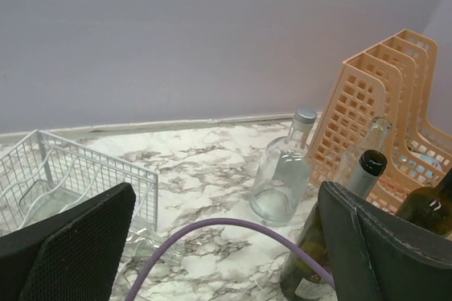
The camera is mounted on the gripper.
the bottle at column 304, row 287 distance (gripper tips): 0.407m
